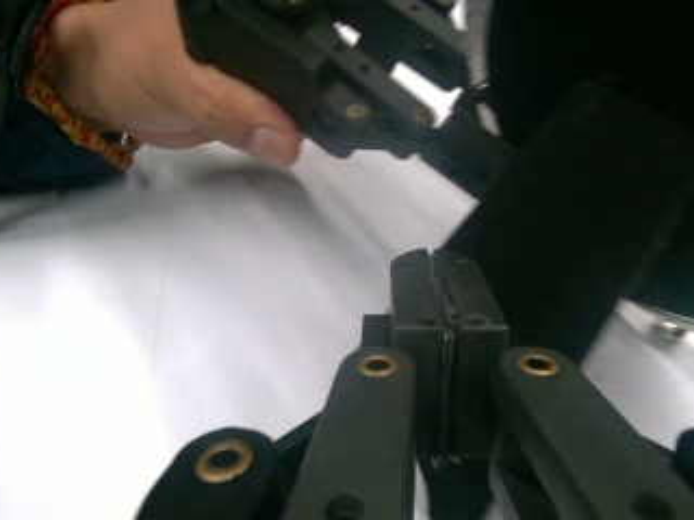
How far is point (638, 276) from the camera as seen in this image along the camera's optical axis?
0.102m

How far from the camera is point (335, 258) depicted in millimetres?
219

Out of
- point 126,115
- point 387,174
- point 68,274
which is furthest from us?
point 387,174

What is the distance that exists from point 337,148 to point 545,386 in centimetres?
11.0

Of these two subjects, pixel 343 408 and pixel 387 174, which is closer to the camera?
pixel 343 408

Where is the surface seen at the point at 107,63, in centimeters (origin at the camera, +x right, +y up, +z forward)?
(-9.0, 7.4, 18.6)

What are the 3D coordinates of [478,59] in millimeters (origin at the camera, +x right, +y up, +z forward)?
(48, 73, 167)

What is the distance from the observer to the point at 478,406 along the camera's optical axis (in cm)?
7.8

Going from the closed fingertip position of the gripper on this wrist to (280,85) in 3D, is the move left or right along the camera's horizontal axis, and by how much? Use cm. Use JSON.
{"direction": "left", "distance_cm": 3.9}

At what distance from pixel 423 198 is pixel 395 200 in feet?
0.049

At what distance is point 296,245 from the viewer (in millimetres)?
226

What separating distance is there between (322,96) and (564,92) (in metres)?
0.073

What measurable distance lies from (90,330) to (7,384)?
0.032 metres

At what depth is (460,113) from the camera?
0.152m

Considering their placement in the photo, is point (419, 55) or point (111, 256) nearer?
point (419, 55)

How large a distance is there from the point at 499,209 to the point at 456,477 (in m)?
0.065

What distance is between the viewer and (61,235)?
238 mm

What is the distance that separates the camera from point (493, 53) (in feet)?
0.513

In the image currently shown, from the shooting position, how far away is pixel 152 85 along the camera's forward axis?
176 millimetres

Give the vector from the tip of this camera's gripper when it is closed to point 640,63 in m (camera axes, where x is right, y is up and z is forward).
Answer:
(0.055, 0.056, 0.001)

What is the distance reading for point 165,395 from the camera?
180 millimetres

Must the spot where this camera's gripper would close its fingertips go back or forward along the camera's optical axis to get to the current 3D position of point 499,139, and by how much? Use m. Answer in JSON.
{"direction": "forward", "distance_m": 0.040}

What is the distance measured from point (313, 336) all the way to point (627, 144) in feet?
0.430

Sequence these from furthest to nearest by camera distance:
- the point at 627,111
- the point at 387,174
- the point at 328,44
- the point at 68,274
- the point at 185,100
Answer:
1. the point at 387,174
2. the point at 68,274
3. the point at 185,100
4. the point at 328,44
5. the point at 627,111

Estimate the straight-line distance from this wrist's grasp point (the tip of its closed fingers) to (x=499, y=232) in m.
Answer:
0.024

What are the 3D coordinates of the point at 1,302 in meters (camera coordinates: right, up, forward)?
(-0.147, -0.018, 0.214)

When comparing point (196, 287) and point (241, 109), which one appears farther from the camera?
point (196, 287)
